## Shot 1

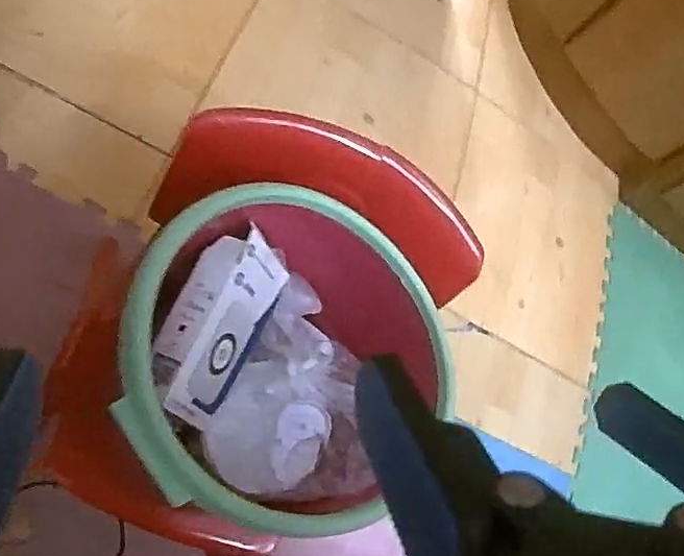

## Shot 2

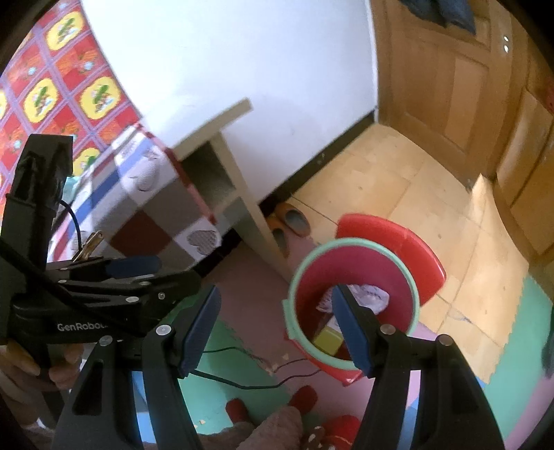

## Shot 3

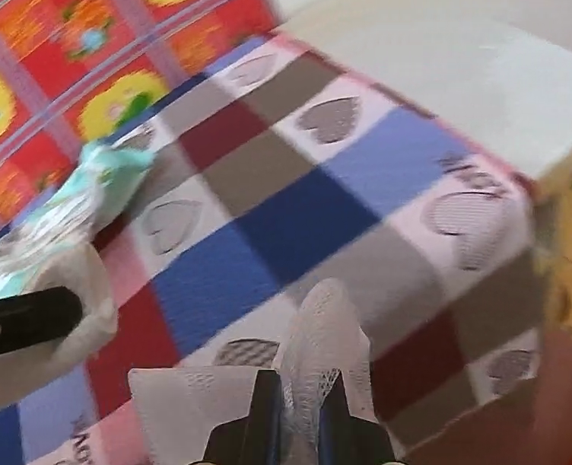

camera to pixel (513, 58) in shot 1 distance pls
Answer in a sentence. Pixel (513, 58) in shot 1 sits 1425 mm from the camera.
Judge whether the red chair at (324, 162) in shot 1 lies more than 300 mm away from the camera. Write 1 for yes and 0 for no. 1
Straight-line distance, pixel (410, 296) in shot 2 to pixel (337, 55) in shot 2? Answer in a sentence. The estimated distance from pixel (337, 55) in shot 2 to pixel (410, 296) in shot 2 is 1140 mm.
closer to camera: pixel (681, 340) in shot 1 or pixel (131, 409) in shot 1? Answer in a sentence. The nearer to the camera, of pixel (681, 340) in shot 1 and pixel (131, 409) in shot 1, is pixel (131, 409) in shot 1.
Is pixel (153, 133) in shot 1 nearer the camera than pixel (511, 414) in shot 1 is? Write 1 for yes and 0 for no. 1
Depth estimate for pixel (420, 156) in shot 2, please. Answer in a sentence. The z-distance from the camera to pixel (420, 156) in shot 2 is 1098 mm.
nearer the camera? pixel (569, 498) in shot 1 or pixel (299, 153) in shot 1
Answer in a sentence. Between pixel (569, 498) in shot 1 and pixel (299, 153) in shot 1, the one that comes first in depth is pixel (299, 153) in shot 1.
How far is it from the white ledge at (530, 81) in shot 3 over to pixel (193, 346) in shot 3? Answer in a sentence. The distance from the white ledge at (530, 81) in shot 3 to pixel (193, 346) in shot 3 is 302 mm.
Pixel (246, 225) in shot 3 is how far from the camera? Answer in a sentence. The distance between the camera and pixel (246, 225) in shot 3 comes out to 318 mm.
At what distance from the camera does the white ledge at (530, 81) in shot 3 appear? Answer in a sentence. In camera coordinates, the white ledge at (530, 81) in shot 3 has a depth of 304 mm.
